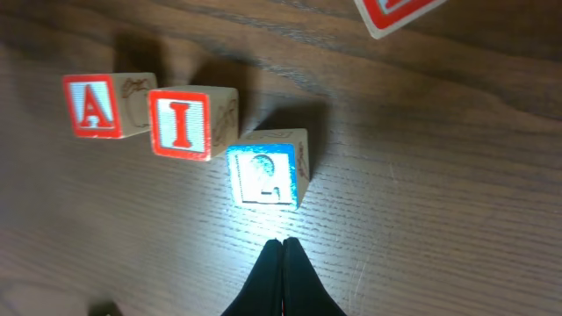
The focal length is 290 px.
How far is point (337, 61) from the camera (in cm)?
12.7
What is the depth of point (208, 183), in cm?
16.5
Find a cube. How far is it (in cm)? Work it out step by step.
Location: (106, 96)
Endpoints: (110, 74), (110, 138)
Span in the image = 138 - 74 = 64 px
True span ≈ 3.0 cm
Depth = focal length · true span / span in the image = 290 · 3.0 / 64 = 13.6 cm
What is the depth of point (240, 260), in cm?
17.5
